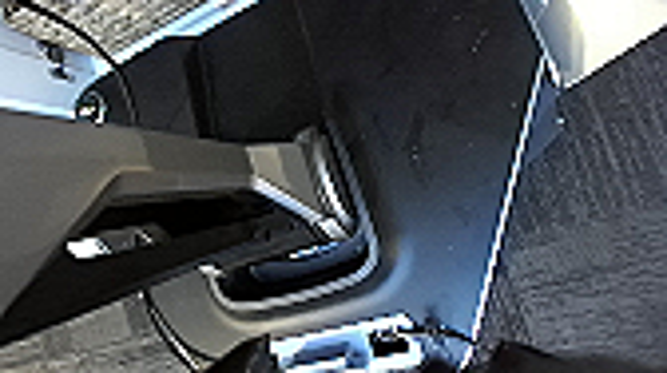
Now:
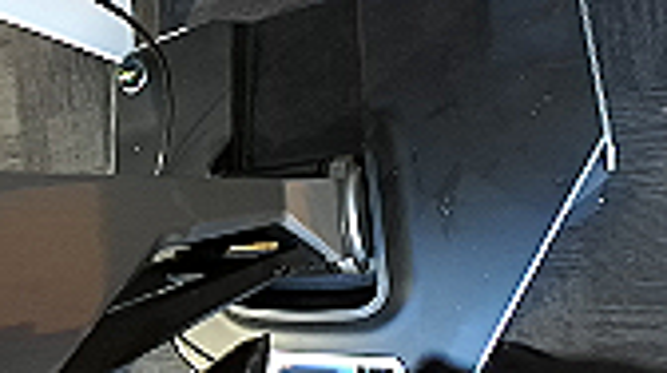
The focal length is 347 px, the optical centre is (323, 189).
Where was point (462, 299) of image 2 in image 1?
[451, 239]
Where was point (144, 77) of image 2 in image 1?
[103, 108]
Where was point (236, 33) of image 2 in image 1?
[184, 46]
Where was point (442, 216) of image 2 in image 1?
[414, 166]
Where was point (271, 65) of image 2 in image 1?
[225, 69]
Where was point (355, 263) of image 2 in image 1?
[339, 225]
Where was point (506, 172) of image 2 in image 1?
[463, 109]
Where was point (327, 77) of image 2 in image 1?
[279, 67]
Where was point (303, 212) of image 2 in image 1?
[273, 175]
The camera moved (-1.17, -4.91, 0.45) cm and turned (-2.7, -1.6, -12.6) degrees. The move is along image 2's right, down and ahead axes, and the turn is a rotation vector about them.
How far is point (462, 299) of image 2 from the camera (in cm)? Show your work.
In image 1: (451, 239)
Lens distortion: small
Without the rotation = (451, 239) rotated by (2.7, 1.6, 12.6) degrees = (449, 251)
Shift in y = 251 - 299 = -48 px
Pixels from centre = 251 - 189 = 62 px
Depth = (focal length × move down - pixels from centre × move ahead) / shift = (347 × (-4.91) - 62 × 0.45) / (-48) = (-1703.77 - 27.9) / (-48) = -1731.67 / (-48) = 36.1 cm
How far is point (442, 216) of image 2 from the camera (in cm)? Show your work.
In image 1: (414, 166)
Lens distortion: small
Without the rotation = (414, 166) rotated by (2.7, 1.6, 12.6) degrees = (429, 171)
Shift in y = 171 - 216 = -45 px
Pixels from centre = 171 - 189 = -18 px
Depth = (focal length × move down - pixels from centre × move ahead) / shift = (347 × (-4.91) - (-18) × 0.45) / (-45) = (-1703.77 - (-8.1)) / (-45) = -1695.67 / (-45) = 37.7 cm
